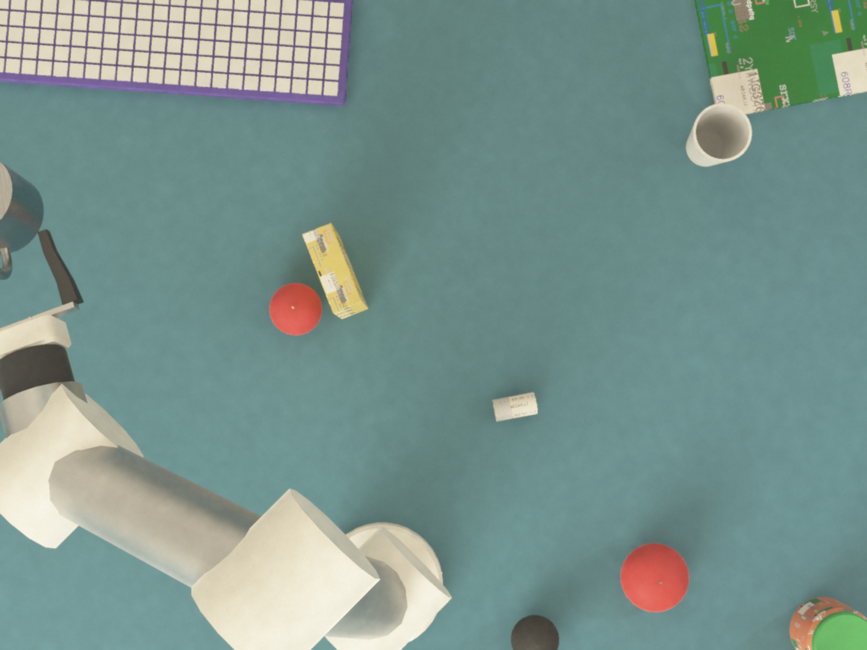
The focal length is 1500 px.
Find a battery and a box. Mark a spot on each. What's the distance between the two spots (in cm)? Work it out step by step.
Battery: at (515, 406), depth ≈ 176.7 cm
Box: at (334, 271), depth ≈ 163.7 cm
Difference in the image plane ≈ 25.6 cm
Depth difference = 176.7 - 163.7 = 13.0 cm
Total distance = √(difference in the image plane² + depth difference²) = √(25.6² + 13.0²) = 28.7 cm
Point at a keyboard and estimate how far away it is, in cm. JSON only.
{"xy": [182, 47], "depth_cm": 179.5}
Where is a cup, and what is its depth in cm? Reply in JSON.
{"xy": [719, 135], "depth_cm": 179.9}
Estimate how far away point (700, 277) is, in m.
1.799
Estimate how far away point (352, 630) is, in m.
1.428
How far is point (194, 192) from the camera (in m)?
1.803
